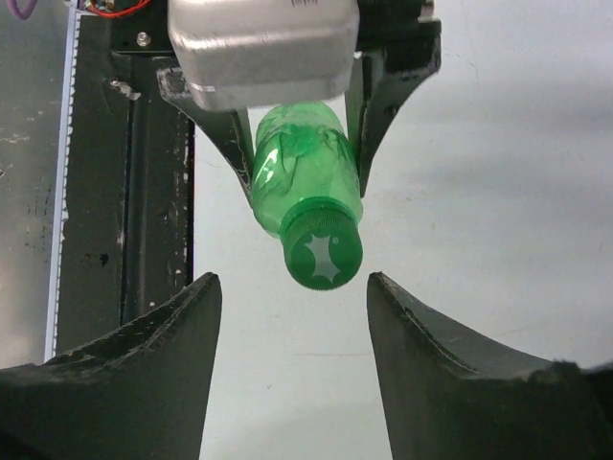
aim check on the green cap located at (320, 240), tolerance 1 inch yes
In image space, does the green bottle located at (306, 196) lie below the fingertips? no
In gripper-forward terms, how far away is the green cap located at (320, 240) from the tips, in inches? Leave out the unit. 0.5
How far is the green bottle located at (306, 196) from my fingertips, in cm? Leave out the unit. 4.3
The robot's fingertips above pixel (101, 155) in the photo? no
